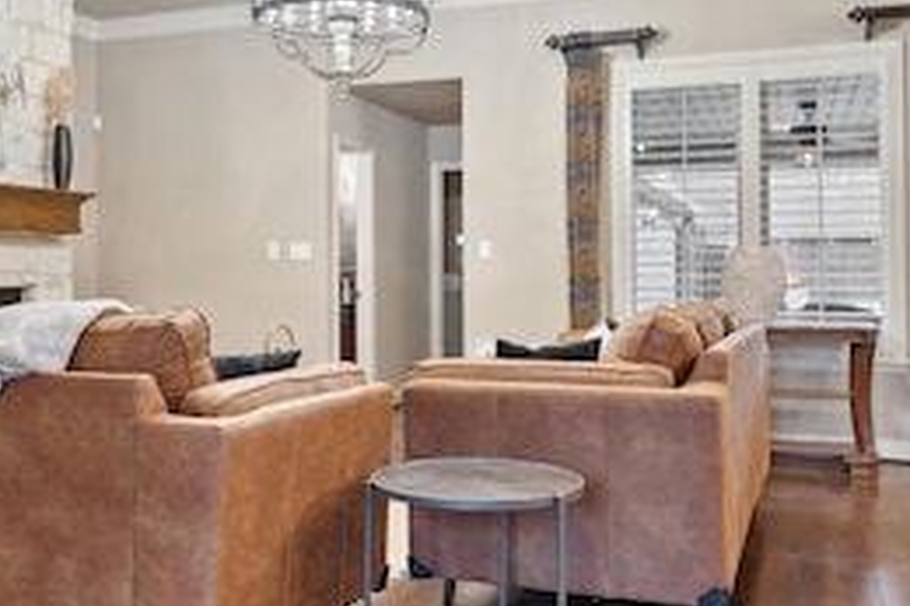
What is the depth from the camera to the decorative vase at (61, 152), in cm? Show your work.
Edges: (62, 122), (62, 190)
Physical span across the view ≈ 38.3 cm
Span in pixels = 190 − 122 = 68 px
Focal length ≈ 1100 px
Depth = focal length × physical span ÷ span in pixels = 1100 × 38.3 ÷ 68 = 619.6 cm
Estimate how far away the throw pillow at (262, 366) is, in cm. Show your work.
Edges: (213, 368), (300, 360)
Physical span across the view ≈ 22.0 cm
Span in pixels = √((300 − 213)² + (368 − 360)²) = 87 px
Depth = focal length × physical span ÷ span in pixels = 1100 × 22.0 ÷ 87 = 278.2 cm
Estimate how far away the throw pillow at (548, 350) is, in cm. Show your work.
Edges: (494, 349), (601, 349)
Physical span across the view ≈ 36.8 cm
Span in pixels = 601 − 494 = 107 px
Depth = focal length × physical span ÷ span in pixels = 1100 × 36.8 ÷ 107 = 378.3 cm
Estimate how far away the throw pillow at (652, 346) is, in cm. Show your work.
Edges: (616, 329), (701, 354)
Physical span across the view ≈ 25.6 cm
Span in pixels = √((701 − 616)² + (354 − 329)²) = 89 px
Depth = focal length × physical span ÷ span in pixels = 1100 × 25.6 ÷ 89 = 316.4 cm
